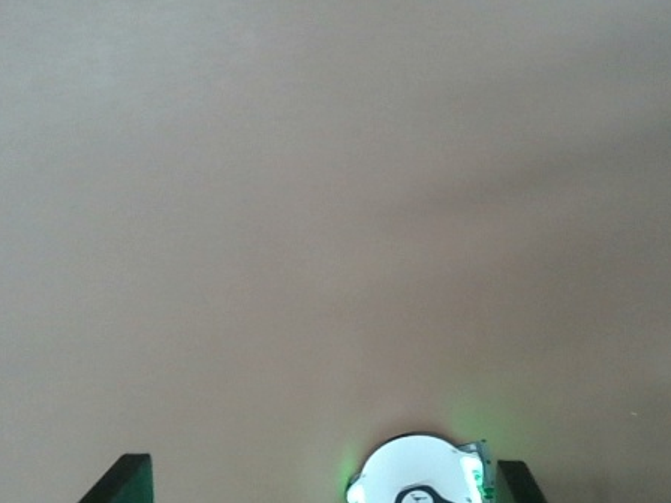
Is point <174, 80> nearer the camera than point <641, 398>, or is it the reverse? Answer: point <174, 80>
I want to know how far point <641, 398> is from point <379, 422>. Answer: 36.3 cm
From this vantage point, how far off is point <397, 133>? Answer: 64.2 cm
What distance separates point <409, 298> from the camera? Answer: 70.8 cm
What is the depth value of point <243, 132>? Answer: 63.6 cm
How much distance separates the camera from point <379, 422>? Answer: 76.5 cm
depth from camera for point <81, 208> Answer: 65.8 cm
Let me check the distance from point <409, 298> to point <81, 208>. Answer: 39.1 cm
